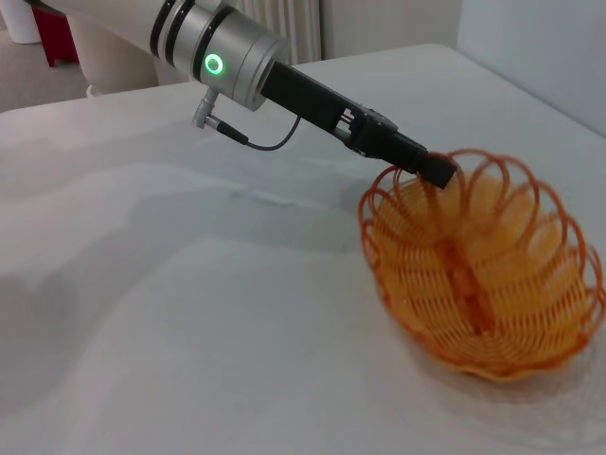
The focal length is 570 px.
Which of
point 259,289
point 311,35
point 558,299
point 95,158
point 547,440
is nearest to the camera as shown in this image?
point 547,440

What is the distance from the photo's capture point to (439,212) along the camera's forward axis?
1.338 ft

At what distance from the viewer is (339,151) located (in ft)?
1.833

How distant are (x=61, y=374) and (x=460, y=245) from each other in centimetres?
27.0

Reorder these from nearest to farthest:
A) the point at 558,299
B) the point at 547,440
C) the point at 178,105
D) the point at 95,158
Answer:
1. the point at 547,440
2. the point at 558,299
3. the point at 95,158
4. the point at 178,105

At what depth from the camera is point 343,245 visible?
0.435 m

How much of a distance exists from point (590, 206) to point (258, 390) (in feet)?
1.000

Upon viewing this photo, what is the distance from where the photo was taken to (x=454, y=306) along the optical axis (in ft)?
1.198

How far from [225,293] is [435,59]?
49.9 centimetres

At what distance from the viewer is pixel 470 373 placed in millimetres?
329

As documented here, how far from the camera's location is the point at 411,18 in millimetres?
1132

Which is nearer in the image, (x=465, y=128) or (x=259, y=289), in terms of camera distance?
(x=259, y=289)

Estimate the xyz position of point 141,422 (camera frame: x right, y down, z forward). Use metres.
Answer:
(-0.091, 0.105, 0.315)

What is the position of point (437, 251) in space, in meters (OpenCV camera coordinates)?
(0.090, 0.016, 0.403)

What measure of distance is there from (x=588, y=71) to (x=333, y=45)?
1.093 m

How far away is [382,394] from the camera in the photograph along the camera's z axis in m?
0.320

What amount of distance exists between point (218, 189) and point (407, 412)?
0.279m

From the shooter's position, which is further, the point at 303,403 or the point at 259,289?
the point at 259,289

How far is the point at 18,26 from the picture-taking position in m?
2.918

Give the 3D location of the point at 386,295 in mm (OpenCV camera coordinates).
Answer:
(50, 43, 368)

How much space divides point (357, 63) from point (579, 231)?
42.5 centimetres

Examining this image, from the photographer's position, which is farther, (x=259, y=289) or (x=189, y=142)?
(x=189, y=142)

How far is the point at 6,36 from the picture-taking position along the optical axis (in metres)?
3.105
